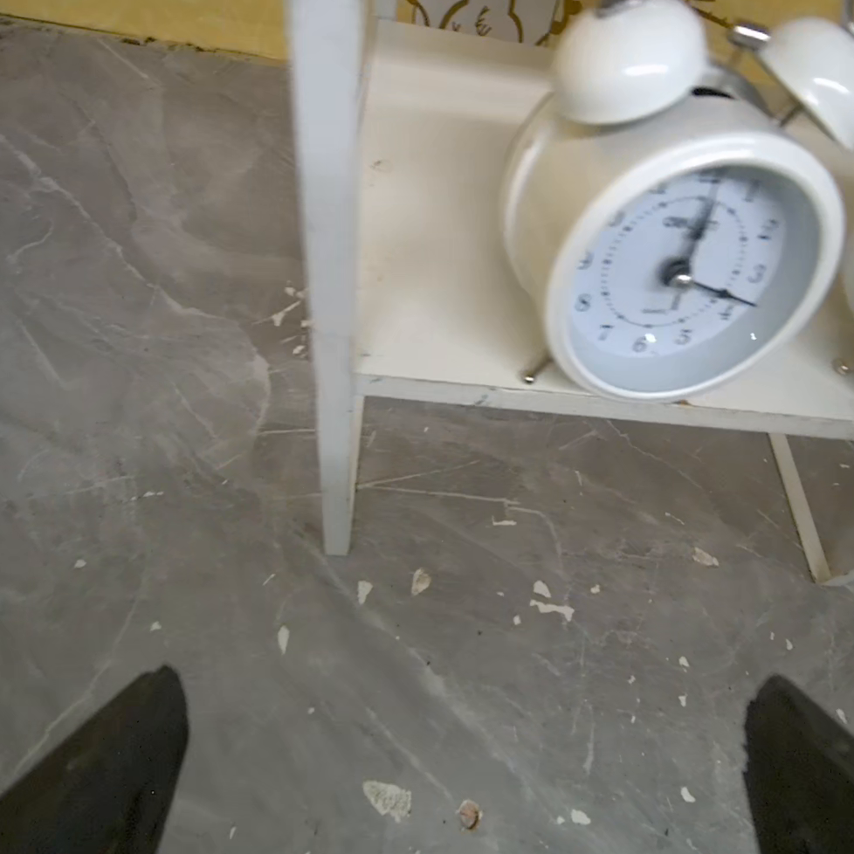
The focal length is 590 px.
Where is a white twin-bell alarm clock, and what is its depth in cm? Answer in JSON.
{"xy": [671, 211], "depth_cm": 14.3}
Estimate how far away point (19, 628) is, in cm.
27.0
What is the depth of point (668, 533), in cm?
34.7
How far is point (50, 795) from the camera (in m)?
0.067
